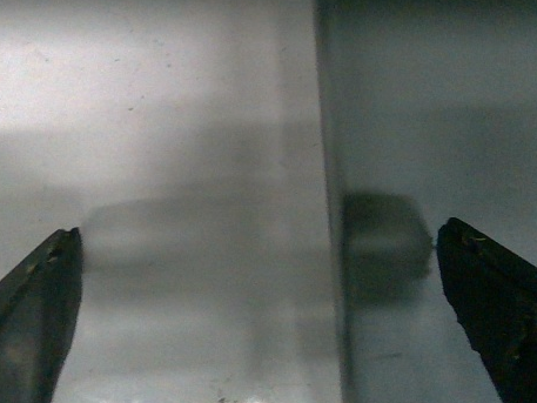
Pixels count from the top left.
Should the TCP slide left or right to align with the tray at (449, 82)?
right
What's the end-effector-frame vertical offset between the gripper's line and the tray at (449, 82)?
0.027 m up
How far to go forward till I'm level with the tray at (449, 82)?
0.024 m
